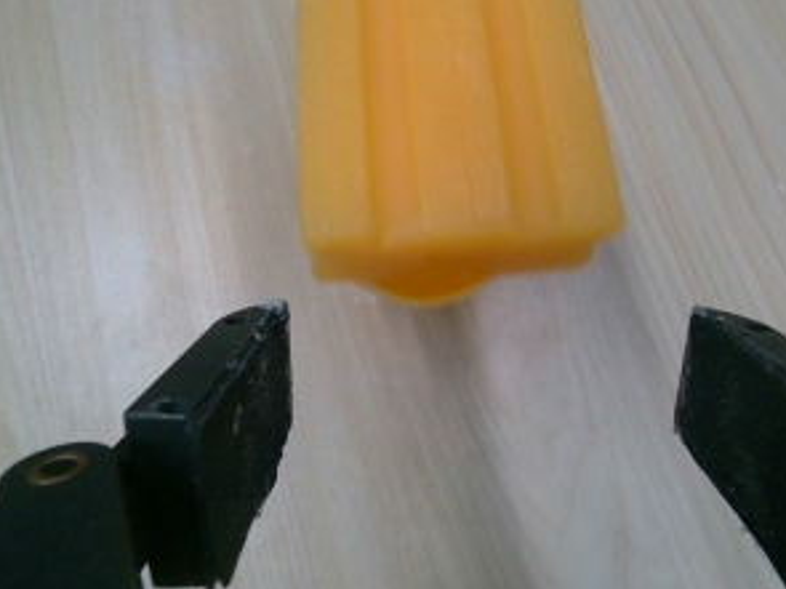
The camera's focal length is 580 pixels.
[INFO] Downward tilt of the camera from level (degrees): 73 deg
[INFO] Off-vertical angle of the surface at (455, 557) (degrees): 90 deg
